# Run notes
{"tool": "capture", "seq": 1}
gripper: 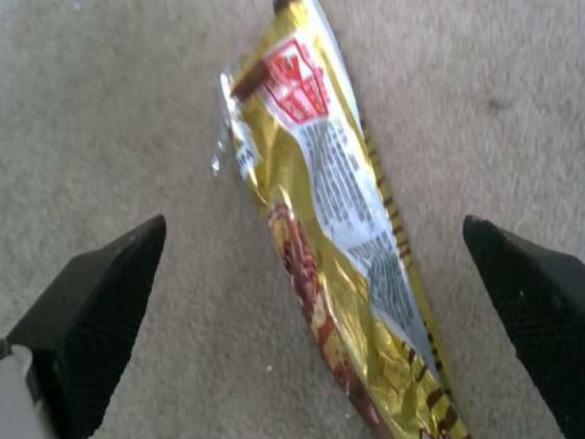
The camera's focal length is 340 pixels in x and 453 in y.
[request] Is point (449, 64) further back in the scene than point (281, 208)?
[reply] yes
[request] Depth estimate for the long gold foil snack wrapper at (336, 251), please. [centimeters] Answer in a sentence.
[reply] It's roughly 14.0 cm from the lens.
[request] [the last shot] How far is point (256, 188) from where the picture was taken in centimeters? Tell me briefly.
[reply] Maybe 14.4 cm.
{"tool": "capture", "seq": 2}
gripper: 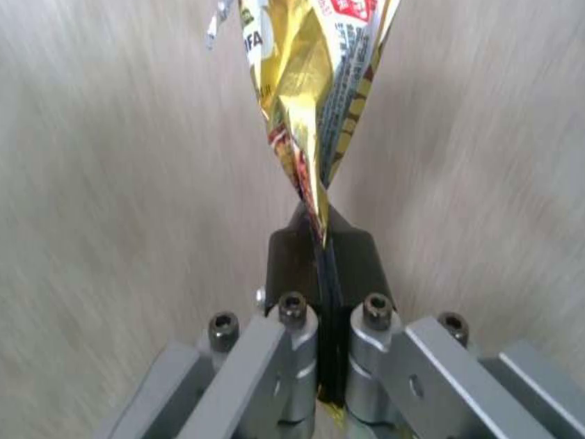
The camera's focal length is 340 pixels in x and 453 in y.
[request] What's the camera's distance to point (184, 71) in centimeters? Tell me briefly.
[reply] 21.6 cm.
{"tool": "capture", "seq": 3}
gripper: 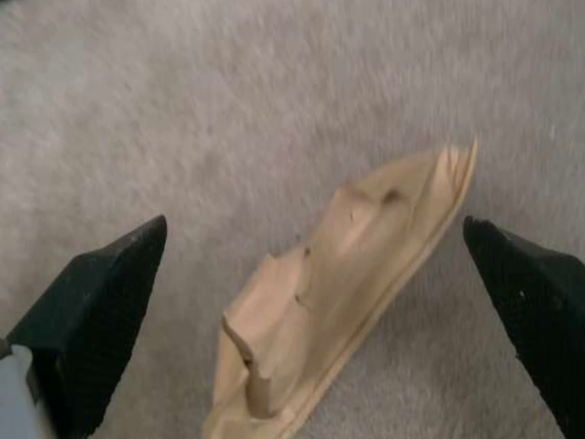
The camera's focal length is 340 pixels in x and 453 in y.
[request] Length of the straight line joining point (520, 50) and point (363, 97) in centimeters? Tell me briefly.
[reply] roughly 10.7 cm
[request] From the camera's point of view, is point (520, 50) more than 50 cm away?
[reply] no
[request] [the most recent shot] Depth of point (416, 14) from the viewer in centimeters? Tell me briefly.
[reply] Somewhere near 26.2 cm.
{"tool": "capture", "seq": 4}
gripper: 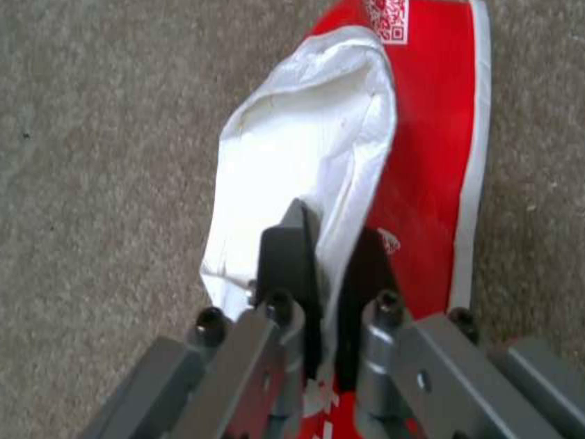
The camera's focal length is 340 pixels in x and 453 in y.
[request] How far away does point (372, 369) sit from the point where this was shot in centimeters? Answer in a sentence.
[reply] The camera is 9.2 cm from point (372, 369).
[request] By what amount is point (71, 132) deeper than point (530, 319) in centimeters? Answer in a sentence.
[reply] That's about 4.3 cm.
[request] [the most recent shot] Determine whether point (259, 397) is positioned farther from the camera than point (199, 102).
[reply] no
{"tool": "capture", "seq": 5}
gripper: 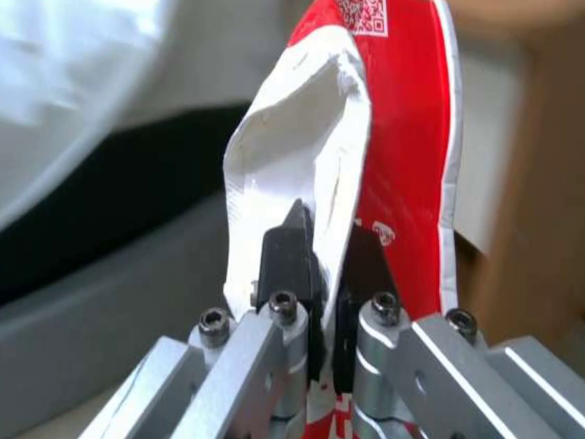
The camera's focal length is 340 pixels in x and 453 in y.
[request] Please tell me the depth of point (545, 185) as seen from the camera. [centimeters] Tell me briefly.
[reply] Estimated at 31.7 cm.
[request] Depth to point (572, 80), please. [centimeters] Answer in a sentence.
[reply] Its depth is about 27.2 cm.
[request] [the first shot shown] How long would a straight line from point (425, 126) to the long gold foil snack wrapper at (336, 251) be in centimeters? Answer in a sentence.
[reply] It comes to 6.5 cm.
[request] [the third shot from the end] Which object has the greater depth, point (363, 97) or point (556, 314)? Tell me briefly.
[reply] Point (363, 97), by depth.
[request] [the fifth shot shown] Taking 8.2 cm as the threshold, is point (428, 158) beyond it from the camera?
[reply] yes
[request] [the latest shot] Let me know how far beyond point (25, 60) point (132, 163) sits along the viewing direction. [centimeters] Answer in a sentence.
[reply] That's about 13.7 cm.
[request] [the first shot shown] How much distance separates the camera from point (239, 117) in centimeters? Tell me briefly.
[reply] Looks like 14.7 cm.
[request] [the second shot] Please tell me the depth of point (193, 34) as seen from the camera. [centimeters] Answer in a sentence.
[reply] It's about 22.1 cm away.
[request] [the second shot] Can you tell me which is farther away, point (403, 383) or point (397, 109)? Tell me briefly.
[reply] Point (397, 109), by depth.
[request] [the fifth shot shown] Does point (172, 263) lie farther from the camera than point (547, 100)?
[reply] yes
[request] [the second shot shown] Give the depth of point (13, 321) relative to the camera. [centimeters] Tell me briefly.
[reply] Looks like 18.8 cm.
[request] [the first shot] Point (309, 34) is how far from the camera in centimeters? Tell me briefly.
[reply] About 15.9 cm from the camera.
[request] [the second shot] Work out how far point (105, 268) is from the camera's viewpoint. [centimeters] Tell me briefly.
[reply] Looks like 19.4 cm.
